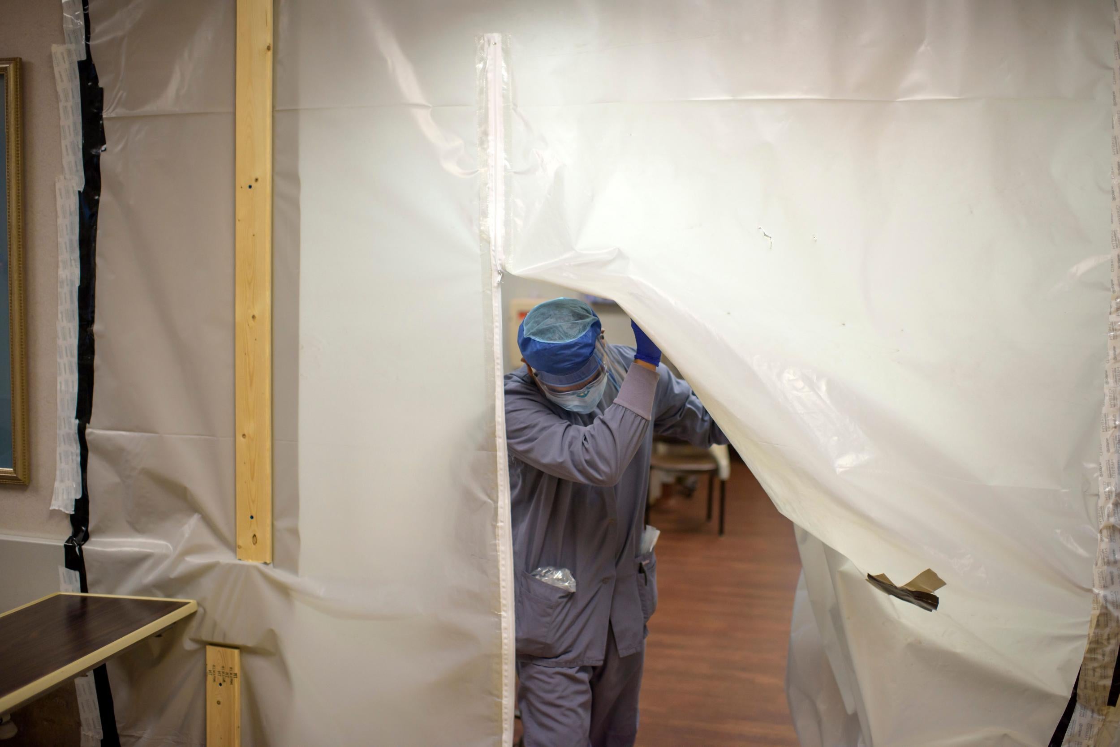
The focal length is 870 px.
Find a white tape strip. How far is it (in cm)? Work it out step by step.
Location: (68, 251)
Opposite edges: (64, 511), (68, 0)
Size in the image = √((68 − 64)² + (511 − 0)²) = 511 px
Actual size ≈ 142.6 cm
Distance = focal length × actual size / size in the image = 870 × 142.6 / 511 = 242.8 cm
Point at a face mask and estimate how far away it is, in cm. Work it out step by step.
Location: (580, 396)
Opposite edges: (553, 401), (605, 389)
Size in the image = √((605 − 553)² + (401 − 389)²) = 53 px
Actual size ≈ 13.9 cm
Distance = focal length × actual size / size in the image = 870 × 13.9 / 53 = 228.2 cm
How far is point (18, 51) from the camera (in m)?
2.486
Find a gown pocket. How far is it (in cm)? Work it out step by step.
Location: (539, 616)
Opposite edges: (534, 578), (541, 658)
Size in the image = √((541 − 534)² + (658 − 578)²) = 80 px
Actual size ≈ 20.4 cm
Distance = focal length × actual size / size in the image = 870 × 20.4 / 80 = 221.8 cm
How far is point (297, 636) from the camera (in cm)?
230.7
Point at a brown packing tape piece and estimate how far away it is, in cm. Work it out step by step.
Location: (912, 588)
Opposite edges: (867, 580), (936, 595)
Size in the image = √((936 − 867)² + (595 − 580)²) = 71 px
Actual size ≈ 15.4 cm
Distance = focal length × actual size / size in the image = 870 × 15.4 / 71 = 188.7 cm
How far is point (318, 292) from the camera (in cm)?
226.2
